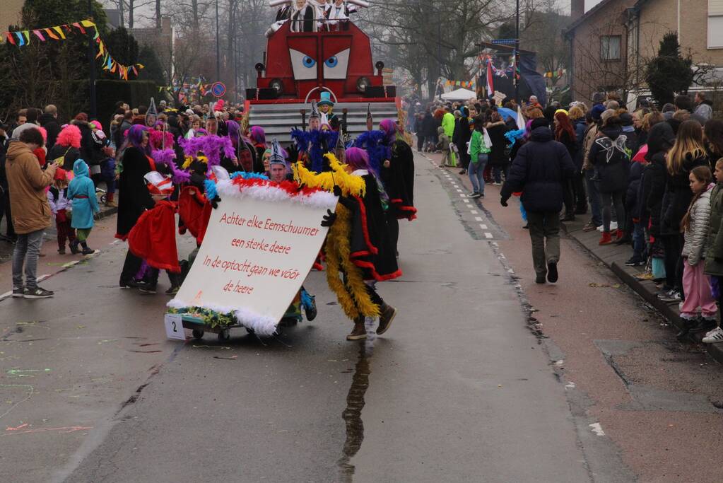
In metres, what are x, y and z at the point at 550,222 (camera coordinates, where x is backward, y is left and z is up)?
(-12.81, -2.30, 0.23)

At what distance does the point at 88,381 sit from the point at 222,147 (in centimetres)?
417

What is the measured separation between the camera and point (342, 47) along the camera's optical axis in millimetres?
23203

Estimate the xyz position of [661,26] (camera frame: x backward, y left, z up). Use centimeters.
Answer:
(-4269, -1215, 869)

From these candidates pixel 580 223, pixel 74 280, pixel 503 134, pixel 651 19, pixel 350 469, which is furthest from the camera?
pixel 651 19

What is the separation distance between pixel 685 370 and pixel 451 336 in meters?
2.16

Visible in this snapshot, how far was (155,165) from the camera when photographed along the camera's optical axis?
41.7 feet

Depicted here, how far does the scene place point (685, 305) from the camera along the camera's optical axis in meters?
9.61

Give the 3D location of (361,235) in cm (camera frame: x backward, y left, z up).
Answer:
(-913, 0, 6)

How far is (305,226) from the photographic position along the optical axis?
936 cm

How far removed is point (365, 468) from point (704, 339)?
14.0 ft

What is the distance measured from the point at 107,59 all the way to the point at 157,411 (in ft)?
78.4

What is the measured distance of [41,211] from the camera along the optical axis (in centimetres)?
1182

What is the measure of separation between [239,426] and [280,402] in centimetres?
63

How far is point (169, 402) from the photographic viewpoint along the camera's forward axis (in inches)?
297

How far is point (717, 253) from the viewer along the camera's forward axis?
28.4 ft

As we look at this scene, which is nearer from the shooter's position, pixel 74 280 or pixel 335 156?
pixel 335 156

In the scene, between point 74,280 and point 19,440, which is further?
point 74,280

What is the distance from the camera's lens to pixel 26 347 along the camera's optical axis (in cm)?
940

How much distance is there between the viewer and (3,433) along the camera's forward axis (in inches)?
269

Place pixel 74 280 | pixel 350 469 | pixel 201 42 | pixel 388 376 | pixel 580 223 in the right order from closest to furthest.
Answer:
1. pixel 350 469
2. pixel 388 376
3. pixel 74 280
4. pixel 580 223
5. pixel 201 42

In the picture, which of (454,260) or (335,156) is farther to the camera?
(454,260)

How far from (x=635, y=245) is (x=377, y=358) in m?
5.65
